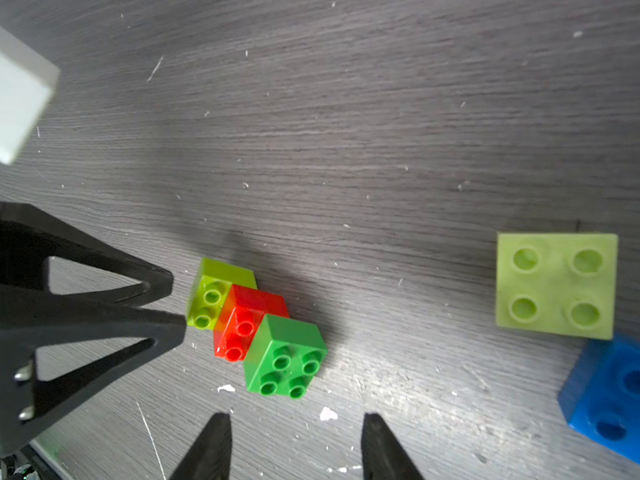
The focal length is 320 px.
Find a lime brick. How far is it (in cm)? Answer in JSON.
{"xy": [217, 274], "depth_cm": 17.2}
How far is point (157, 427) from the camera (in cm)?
26.0
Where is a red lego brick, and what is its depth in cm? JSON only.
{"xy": [248, 304], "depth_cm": 16.2}
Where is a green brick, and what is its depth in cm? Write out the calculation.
Location: (556, 270)
Edges: (553, 332), (558, 234)
Apparent span = √((558 − 553)² + (332 − 234)²) = 98 px
Physical span ≈ 3.1 cm
Depth = focal length × physical span / apparent span = 320 × 3.1 / 98 = 10.1 cm
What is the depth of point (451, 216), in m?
0.14
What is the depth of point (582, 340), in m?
0.12
